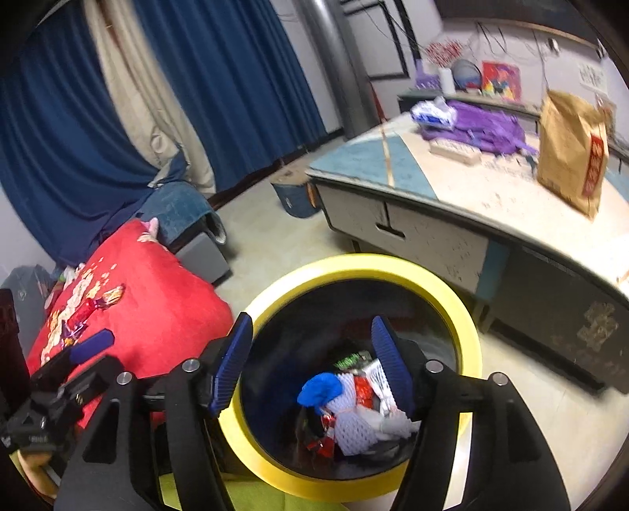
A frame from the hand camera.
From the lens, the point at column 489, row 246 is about 0.409 m away.
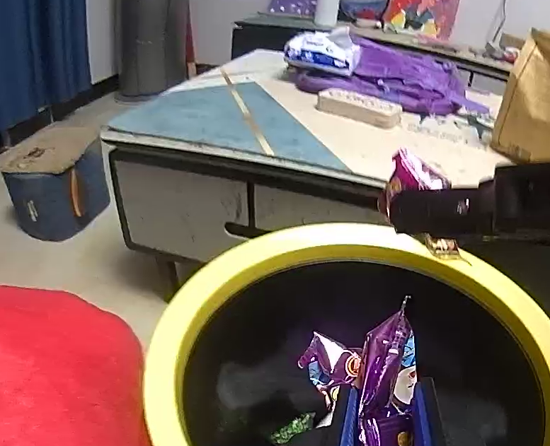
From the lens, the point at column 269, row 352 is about 0.354 m away.
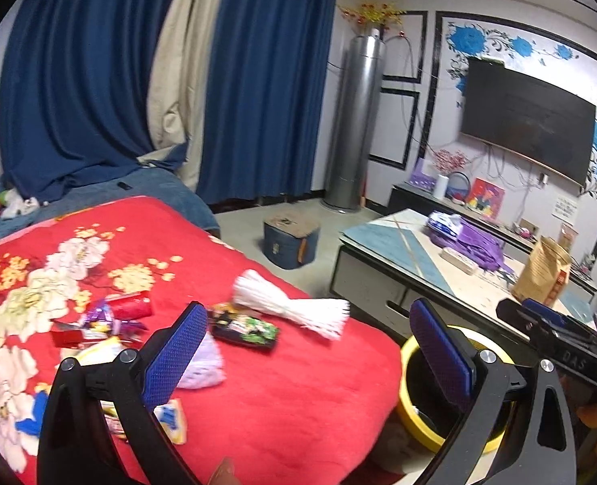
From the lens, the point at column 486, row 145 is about 1.526 m away.
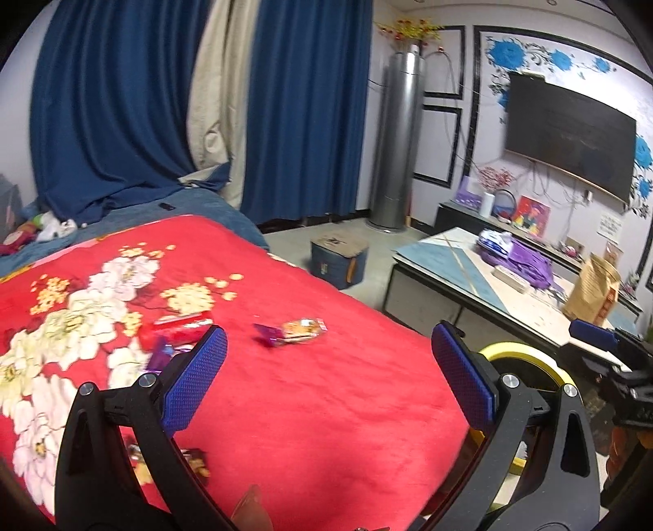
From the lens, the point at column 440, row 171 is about 2.168 m away.
